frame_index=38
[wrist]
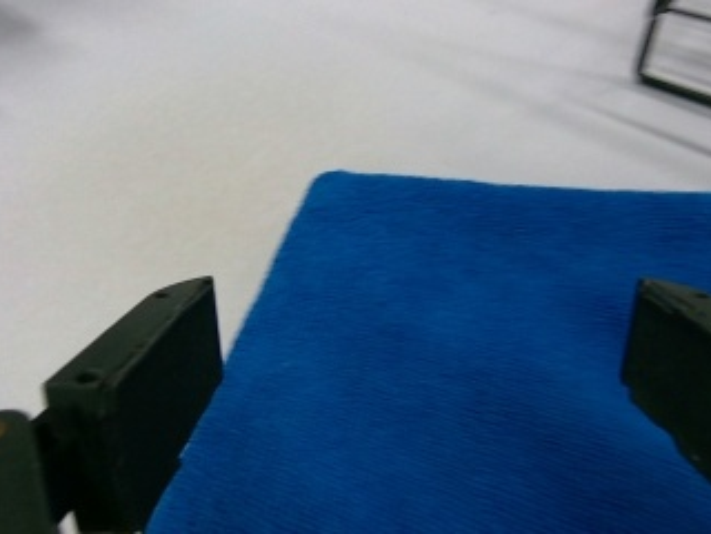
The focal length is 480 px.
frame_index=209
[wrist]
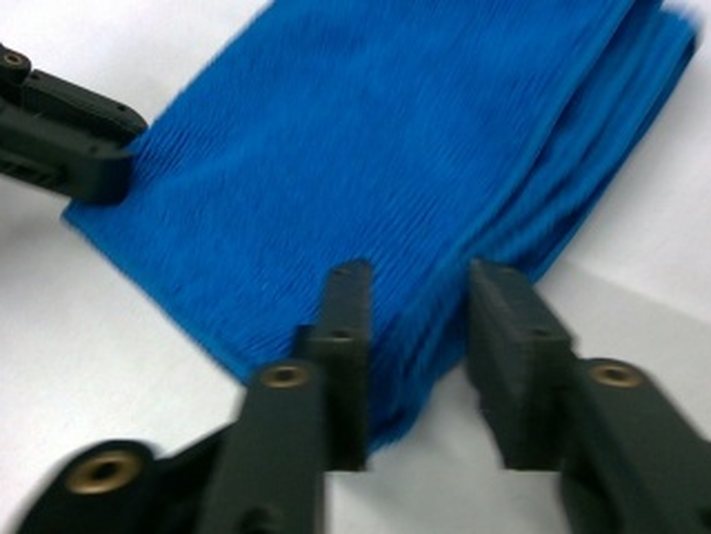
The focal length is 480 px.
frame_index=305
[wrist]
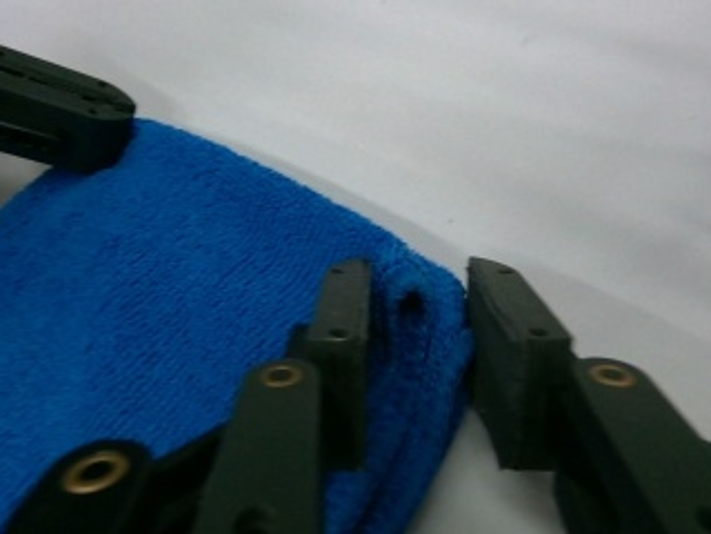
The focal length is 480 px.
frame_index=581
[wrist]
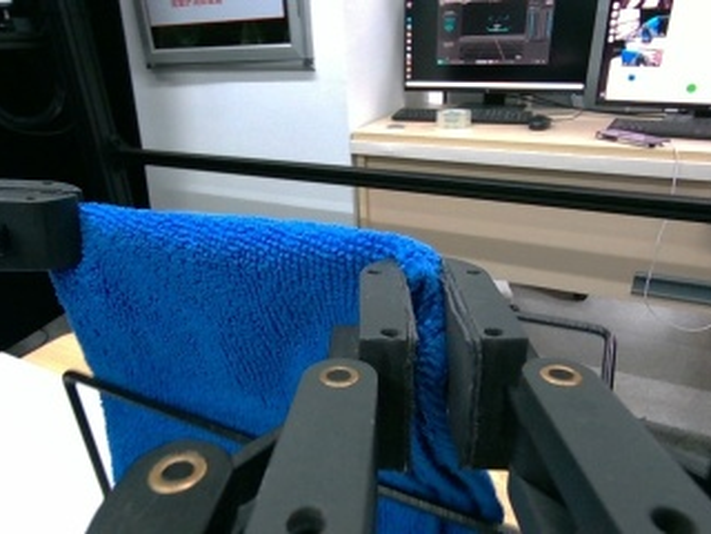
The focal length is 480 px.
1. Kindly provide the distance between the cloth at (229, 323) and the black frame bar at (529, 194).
907 mm.
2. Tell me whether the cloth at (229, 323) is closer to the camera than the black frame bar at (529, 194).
Yes.
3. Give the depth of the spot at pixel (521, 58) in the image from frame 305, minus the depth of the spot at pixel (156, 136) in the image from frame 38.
-93 mm.
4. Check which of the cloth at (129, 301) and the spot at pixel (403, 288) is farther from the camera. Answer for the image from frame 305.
The cloth at (129, 301).
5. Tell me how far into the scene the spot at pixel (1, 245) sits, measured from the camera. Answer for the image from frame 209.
215 mm.
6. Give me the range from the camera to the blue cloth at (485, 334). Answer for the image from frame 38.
140 mm.
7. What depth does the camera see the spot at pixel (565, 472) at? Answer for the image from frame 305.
68 mm.
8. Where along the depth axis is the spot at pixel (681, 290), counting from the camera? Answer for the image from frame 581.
1209 mm.
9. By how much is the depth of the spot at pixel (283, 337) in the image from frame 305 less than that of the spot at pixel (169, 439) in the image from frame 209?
42 mm.
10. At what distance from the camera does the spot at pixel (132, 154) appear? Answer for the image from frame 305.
155 mm.
